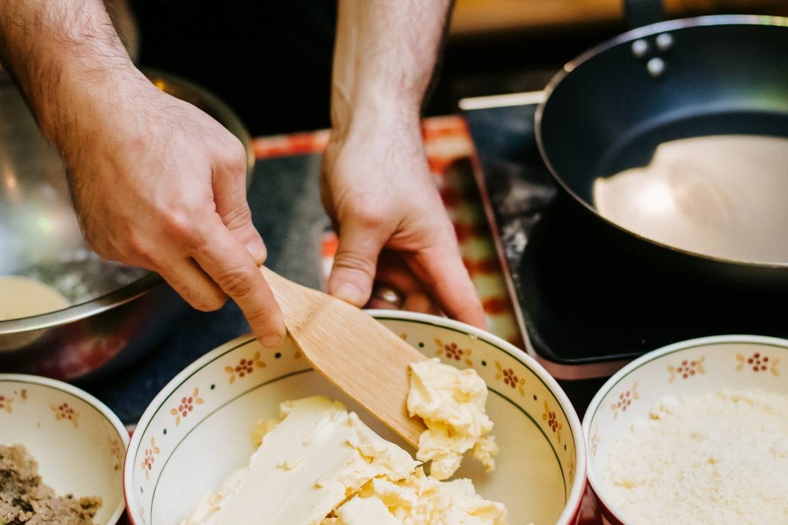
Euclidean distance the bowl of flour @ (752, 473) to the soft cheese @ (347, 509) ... 22.4cm
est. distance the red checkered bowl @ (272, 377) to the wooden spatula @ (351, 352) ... 6.1cm
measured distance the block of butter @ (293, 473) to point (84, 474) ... 14.2cm
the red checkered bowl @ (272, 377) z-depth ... 87.4cm
